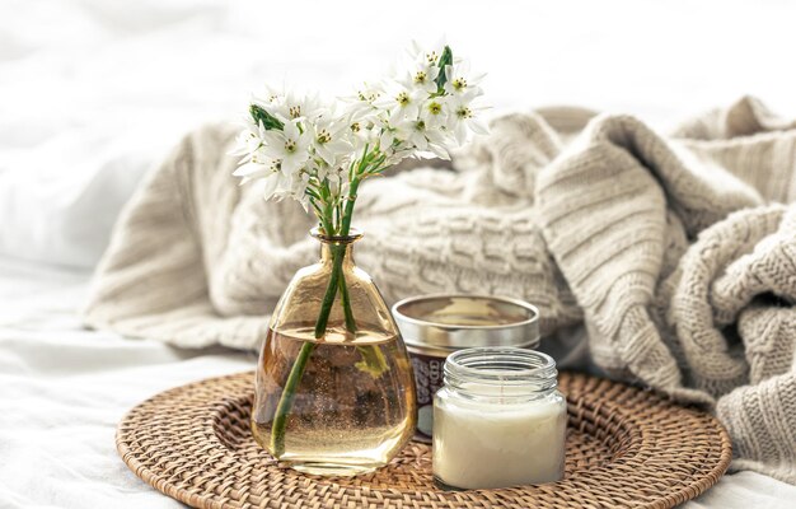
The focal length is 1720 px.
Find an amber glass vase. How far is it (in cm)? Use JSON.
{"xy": [333, 370], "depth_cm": 82.2}
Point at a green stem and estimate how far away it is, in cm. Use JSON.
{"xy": [322, 318], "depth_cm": 83.1}
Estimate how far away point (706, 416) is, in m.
0.92
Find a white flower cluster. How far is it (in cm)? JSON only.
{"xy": [357, 131], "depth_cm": 81.0}
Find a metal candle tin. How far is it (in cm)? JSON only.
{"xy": [457, 334], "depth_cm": 88.8}
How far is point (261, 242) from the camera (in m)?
1.10
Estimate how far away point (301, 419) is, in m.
0.82
